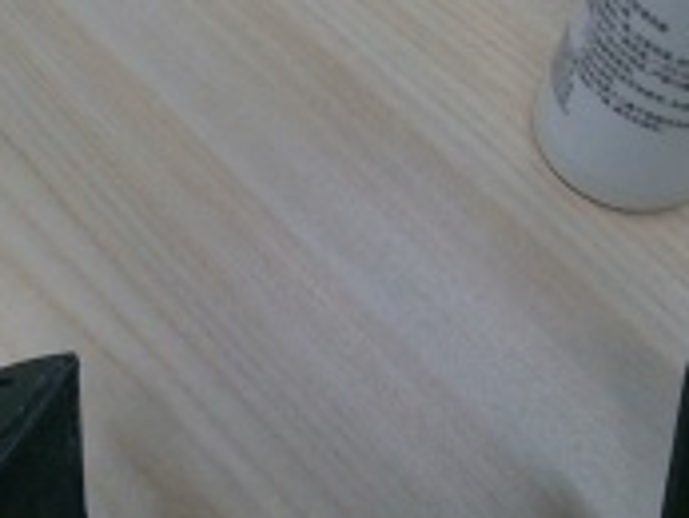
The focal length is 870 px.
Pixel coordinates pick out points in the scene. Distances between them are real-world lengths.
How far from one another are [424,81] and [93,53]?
0.180 feet

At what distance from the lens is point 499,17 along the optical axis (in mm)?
155

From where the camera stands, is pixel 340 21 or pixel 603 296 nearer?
pixel 603 296

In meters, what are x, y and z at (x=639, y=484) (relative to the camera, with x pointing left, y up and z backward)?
(-0.040, -0.031, -0.117)

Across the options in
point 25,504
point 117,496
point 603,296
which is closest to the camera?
point 25,504

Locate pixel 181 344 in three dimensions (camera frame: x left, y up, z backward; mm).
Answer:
(23, -12, -121)

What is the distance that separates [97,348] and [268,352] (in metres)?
0.024

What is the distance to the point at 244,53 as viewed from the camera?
5.77 inches

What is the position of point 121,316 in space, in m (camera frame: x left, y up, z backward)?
(0.032, -0.008, -0.122)

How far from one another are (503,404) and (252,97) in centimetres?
6.3

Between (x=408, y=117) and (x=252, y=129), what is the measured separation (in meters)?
0.025

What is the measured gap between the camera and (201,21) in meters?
0.149

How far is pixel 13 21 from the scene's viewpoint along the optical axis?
0.479 ft

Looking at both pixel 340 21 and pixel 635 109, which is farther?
pixel 340 21

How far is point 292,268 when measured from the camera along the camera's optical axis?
0.128 m

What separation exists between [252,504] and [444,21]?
3.50 inches

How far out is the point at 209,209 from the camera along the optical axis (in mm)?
132

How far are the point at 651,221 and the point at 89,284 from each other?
0.282 feet

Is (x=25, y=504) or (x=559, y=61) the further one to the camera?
(x=559, y=61)

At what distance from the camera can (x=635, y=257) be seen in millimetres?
134

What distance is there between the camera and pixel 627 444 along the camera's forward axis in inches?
4.71

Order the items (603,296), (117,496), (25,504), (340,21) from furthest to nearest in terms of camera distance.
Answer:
(340,21)
(603,296)
(117,496)
(25,504)

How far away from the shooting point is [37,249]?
126 millimetres
